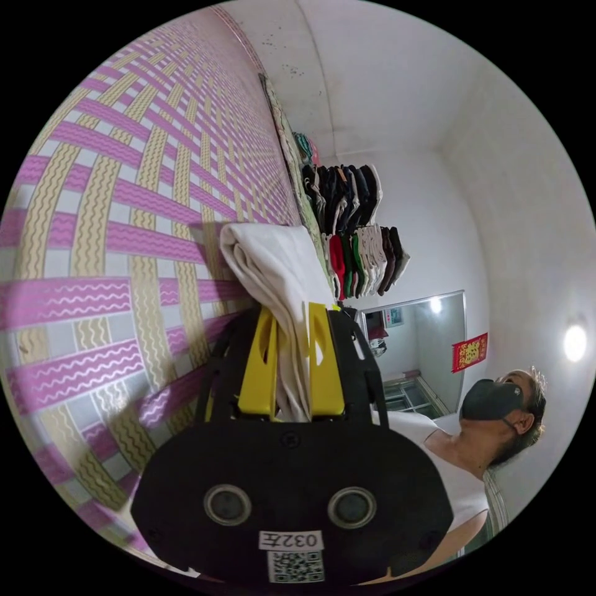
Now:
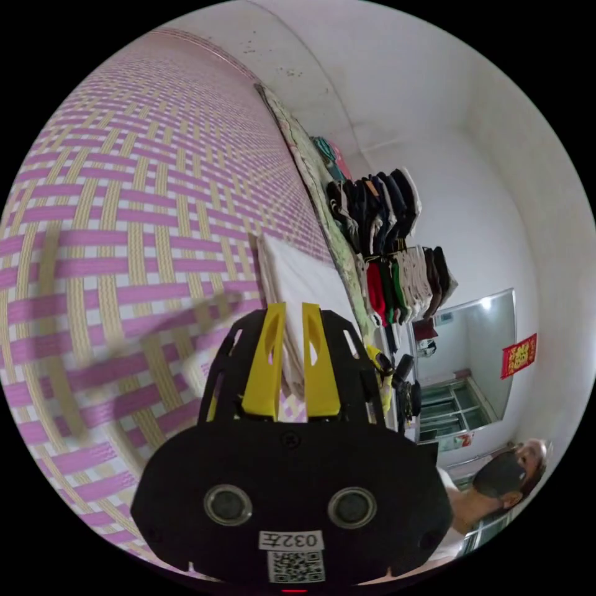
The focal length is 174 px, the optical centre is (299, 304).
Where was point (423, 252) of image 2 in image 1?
[380, 229]
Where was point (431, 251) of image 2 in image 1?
[387, 229]
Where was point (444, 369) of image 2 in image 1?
[394, 368]
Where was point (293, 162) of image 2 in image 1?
[279, 142]
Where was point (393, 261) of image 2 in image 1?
[353, 235]
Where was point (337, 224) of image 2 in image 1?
[308, 198]
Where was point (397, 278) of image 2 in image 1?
[356, 247]
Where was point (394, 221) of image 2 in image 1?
[357, 204]
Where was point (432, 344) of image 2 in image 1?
[382, 345]
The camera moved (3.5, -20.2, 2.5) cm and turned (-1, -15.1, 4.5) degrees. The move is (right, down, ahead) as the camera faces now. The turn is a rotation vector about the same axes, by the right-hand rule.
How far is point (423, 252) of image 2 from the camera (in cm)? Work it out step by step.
Same point in image 1: (380, 229)
Lens distortion: too large to triangulate
Estimated depth ≈ 60.2 cm
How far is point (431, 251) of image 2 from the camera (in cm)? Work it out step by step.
Same point in image 1: (387, 229)
Lens distortion: too large to triangulate
Estimated depth ≈ 59.4 cm
